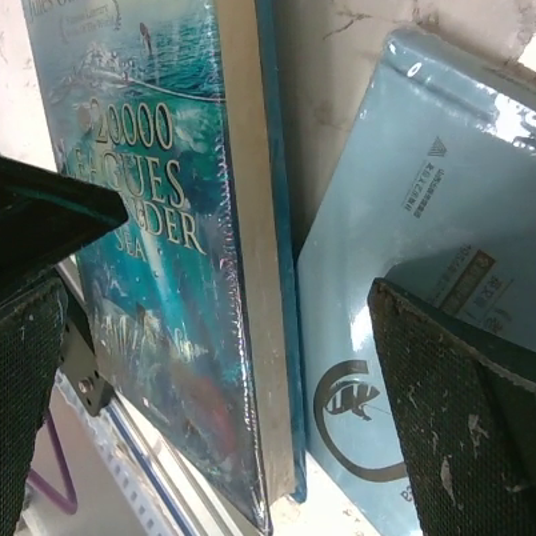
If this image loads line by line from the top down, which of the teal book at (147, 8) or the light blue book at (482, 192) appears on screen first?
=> the teal book
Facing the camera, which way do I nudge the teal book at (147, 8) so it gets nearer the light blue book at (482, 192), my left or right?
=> left
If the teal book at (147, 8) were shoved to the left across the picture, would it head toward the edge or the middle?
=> the edge
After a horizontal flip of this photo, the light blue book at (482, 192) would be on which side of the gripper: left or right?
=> left
